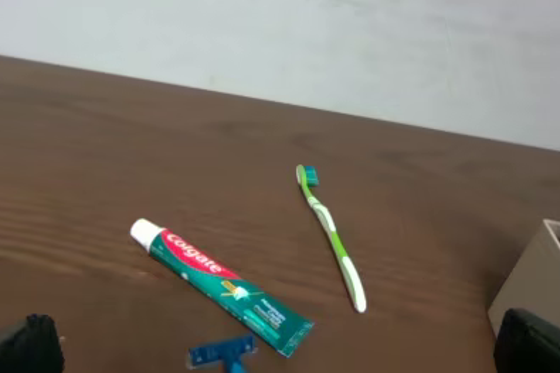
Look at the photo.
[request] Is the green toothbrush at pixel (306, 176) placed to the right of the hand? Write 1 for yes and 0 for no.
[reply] 1
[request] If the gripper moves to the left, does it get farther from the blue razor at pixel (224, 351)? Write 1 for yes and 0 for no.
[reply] 0
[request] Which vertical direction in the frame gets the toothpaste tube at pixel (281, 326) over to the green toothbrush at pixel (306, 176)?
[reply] up
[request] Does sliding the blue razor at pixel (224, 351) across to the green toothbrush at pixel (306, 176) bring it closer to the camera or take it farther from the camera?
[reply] farther
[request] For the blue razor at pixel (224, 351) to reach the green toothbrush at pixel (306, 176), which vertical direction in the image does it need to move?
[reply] up
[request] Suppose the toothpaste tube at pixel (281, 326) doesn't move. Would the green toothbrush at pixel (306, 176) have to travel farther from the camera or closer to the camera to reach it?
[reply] closer
